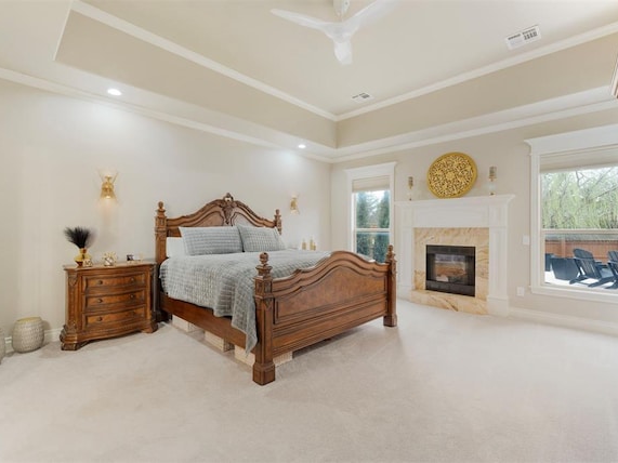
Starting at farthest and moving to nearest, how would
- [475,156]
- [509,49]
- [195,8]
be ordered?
1. [475,156]
2. [509,49]
3. [195,8]

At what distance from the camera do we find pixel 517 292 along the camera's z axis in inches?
164

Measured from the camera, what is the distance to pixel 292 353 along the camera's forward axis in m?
2.89

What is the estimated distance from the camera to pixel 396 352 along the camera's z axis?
2972 millimetres

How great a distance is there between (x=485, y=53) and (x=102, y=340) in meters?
5.28

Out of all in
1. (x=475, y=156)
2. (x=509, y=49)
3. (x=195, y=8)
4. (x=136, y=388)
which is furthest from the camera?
(x=475, y=156)

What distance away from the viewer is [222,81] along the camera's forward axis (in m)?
3.97

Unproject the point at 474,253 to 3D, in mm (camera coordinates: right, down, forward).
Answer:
(2404, 324, 4571)

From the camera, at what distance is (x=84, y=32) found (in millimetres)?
2918

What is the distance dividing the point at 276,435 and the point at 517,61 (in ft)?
15.1

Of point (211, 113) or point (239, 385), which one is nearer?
point (239, 385)

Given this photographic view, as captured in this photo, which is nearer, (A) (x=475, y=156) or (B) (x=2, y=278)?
(B) (x=2, y=278)

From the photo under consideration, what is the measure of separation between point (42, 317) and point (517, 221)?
5.66 meters

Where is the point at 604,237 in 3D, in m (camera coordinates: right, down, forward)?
(3.42, 0.07, 3.66)

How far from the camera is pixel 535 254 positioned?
403 centimetres

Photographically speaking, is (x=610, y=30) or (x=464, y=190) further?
(x=464, y=190)

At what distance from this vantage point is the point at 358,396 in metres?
2.18

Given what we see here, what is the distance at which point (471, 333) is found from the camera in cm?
351

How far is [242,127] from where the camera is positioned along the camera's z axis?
448 centimetres

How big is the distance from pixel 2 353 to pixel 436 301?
4.96 m

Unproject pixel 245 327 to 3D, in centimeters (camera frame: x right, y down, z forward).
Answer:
(-50, 75, 246)

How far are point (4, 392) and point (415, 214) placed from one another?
5043 mm

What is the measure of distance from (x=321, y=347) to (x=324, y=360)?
0.31m
